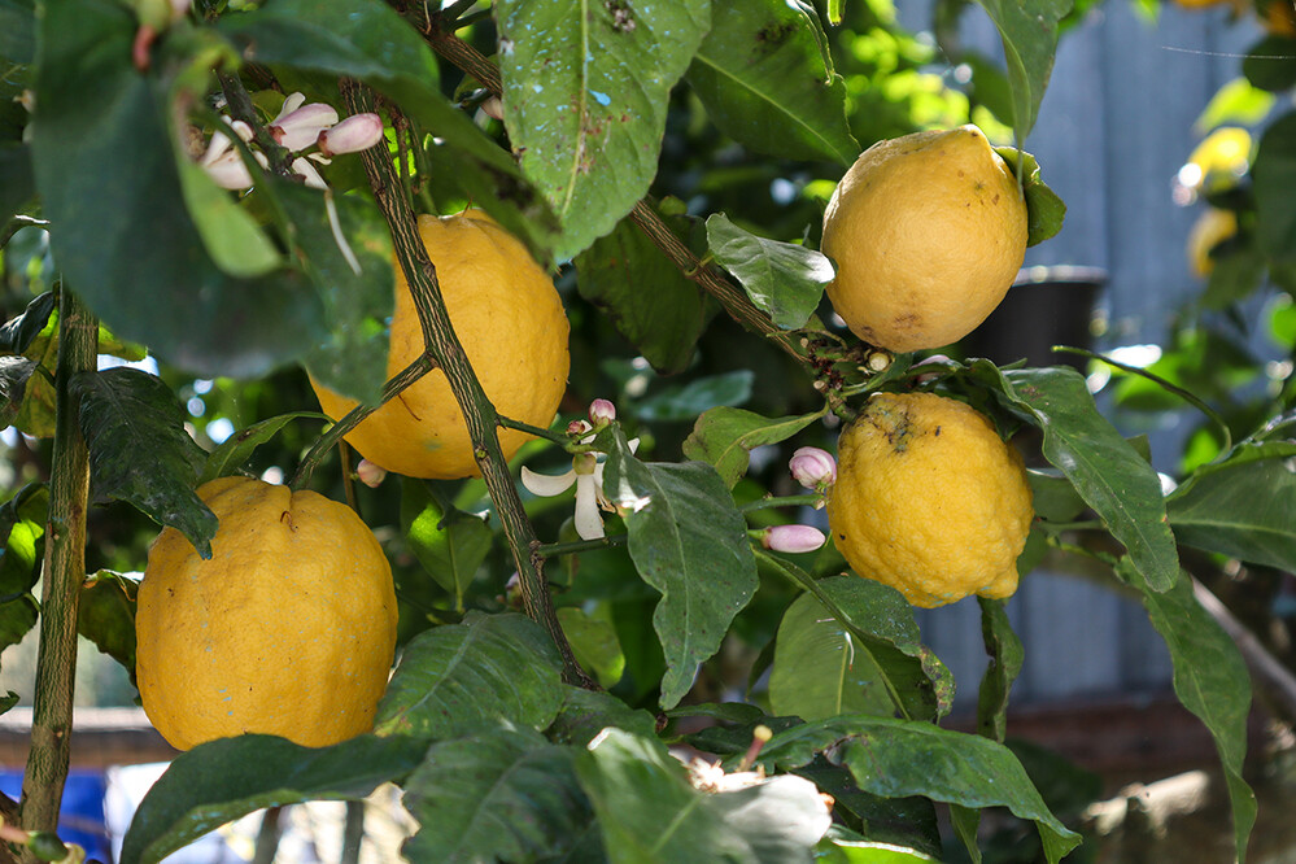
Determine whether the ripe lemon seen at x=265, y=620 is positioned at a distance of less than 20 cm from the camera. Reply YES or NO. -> NO
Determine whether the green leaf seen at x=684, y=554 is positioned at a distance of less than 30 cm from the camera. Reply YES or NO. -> NO
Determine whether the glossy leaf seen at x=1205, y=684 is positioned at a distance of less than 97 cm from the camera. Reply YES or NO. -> YES
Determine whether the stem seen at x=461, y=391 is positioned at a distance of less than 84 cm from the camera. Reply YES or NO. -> YES
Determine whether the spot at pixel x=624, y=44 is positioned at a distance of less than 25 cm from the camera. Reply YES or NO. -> NO
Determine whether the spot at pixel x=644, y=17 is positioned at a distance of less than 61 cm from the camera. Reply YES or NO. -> YES
